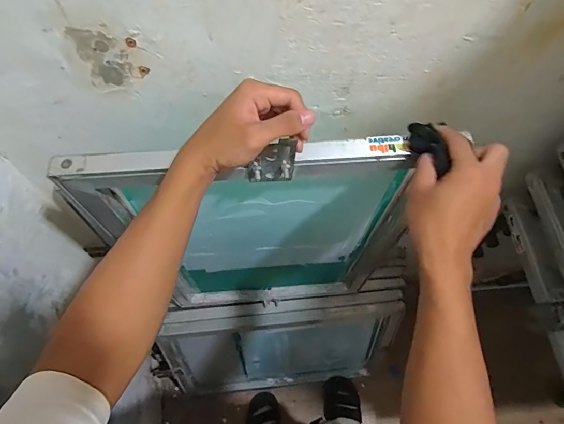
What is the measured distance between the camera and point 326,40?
45.3 centimetres

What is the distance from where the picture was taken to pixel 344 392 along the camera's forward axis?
1314mm

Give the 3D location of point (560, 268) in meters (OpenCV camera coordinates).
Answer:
(0.456, 0.093, 0.636)

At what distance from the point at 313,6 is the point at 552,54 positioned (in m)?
0.335

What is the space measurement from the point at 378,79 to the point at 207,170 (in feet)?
0.931

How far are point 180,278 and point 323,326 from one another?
1.453ft

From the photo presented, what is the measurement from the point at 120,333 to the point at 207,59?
1.044 feet

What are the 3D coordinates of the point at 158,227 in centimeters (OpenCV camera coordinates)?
(-11.7, 1.5, 36.6)

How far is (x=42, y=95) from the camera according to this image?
1.658 feet

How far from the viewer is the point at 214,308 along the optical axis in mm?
1026

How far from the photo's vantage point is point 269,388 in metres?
1.351

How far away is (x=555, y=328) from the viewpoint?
0.625 m

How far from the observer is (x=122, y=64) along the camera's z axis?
18.08 inches

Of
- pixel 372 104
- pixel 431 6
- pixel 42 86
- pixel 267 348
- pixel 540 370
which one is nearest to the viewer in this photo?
pixel 431 6

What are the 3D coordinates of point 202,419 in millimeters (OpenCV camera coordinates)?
(-277, 721, 1353)

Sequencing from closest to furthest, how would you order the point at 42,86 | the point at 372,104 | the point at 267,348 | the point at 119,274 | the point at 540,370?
the point at 119,274 → the point at 42,86 → the point at 372,104 → the point at 267,348 → the point at 540,370

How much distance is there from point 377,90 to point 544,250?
0.416m

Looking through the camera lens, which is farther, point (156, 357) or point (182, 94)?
point (156, 357)

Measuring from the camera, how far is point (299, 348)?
3.989 ft

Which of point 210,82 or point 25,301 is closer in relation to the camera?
point 210,82

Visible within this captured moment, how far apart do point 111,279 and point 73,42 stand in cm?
27.2

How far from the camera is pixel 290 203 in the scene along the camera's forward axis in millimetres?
592

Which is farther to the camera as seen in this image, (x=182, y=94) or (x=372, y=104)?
(x=372, y=104)
